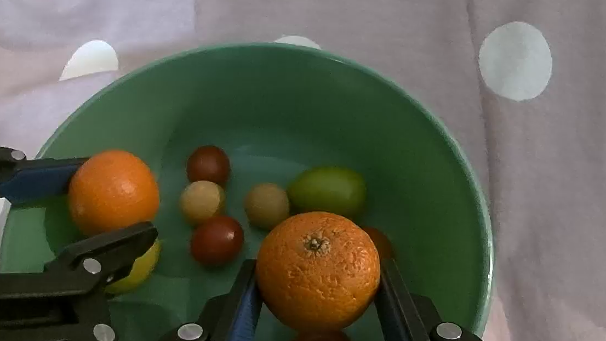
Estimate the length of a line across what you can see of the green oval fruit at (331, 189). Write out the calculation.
Physical span ≈ 4.2 cm
Edge pixels: (290, 185), (366, 194)
Span in pixels = √((366 - 290)² + (194 - 185)²) = 77 px
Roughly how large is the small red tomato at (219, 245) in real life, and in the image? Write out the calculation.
Physical span ≈ 2.5 cm
Edge pixels: (204, 222), (229, 261)
Span in pixels = √((229 - 204)² + (261 - 222)²) = 46 px
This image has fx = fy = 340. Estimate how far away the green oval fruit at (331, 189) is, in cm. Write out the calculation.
Depth = focal length · physical span / span in pixels = 340 · 4.2 / 77 = 18.5 cm
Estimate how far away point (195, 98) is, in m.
0.187
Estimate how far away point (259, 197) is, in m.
0.181
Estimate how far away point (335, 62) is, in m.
0.166
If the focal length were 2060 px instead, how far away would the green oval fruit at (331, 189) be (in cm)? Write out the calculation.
Depth = focal length · physical span / span in pixels = 2060 · 4.2 / 77 = 112.4 cm
